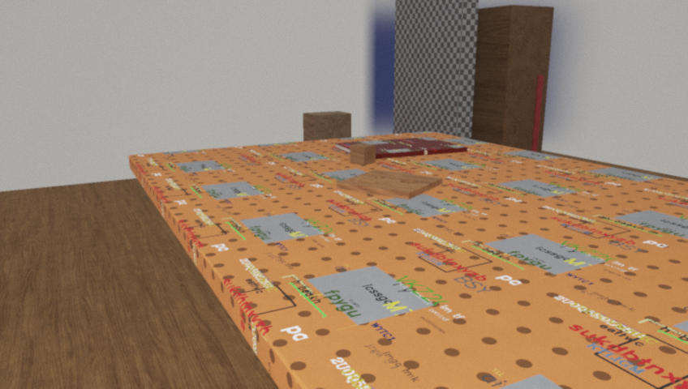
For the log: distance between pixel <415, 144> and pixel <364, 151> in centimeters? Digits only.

22

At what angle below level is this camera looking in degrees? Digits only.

14

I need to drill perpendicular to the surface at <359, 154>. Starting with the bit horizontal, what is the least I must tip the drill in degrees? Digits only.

0

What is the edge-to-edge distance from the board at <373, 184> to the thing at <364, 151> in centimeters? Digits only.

9

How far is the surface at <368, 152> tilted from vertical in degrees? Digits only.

0

